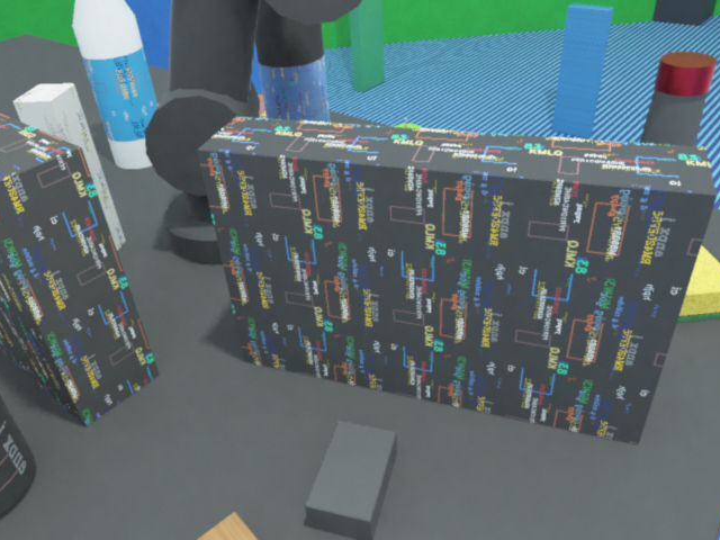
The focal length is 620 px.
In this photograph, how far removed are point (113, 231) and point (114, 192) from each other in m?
0.146

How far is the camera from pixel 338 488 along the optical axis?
0.389 meters

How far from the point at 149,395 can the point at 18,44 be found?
1.309 meters

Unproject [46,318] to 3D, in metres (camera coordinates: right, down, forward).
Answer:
(-0.213, 0.033, 0.412)

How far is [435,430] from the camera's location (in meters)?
0.452

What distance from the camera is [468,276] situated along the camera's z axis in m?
0.396

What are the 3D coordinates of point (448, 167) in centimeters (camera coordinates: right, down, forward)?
(5.1, -5.9, 36.2)

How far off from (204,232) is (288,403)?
22.9 centimetres

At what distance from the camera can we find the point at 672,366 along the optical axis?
49.2 centimetres

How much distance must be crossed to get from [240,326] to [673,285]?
1.005 ft

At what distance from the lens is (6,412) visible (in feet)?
1.328

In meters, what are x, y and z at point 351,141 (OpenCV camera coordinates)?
(-0.006, -0.083, 0.400)

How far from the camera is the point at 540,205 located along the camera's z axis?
0.353m

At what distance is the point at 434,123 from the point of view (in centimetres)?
245.0

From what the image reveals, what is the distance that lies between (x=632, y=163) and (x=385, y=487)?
0.247 m

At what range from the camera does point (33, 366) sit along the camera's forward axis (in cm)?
48.6

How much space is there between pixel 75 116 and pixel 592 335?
0.498 metres

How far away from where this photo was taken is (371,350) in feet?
1.517
